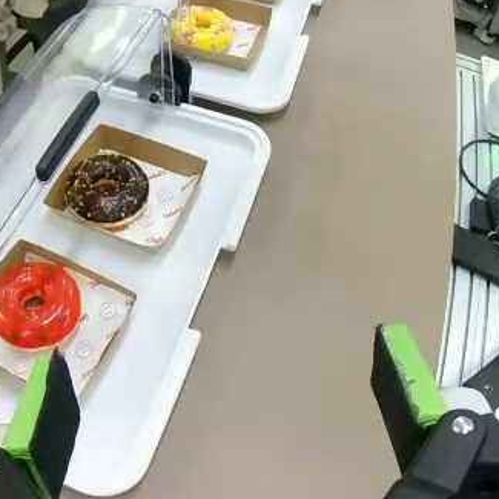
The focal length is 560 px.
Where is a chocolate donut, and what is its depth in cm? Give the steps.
Pixel: (106, 191)
Edge pixels: (72, 171), (144, 207)
Apparent size = √((144 - 72)² + (207 - 171)²) = 80 px
Actual size ≈ 9.2 cm
Depth = focal length × actual size / apparent size = 560 × 9.2 / 80 = 64.4 cm
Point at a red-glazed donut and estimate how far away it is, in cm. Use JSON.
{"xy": [36, 298], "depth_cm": 52.7}
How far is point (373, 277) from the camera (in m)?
0.578
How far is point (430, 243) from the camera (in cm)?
60.5
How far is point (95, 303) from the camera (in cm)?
53.9
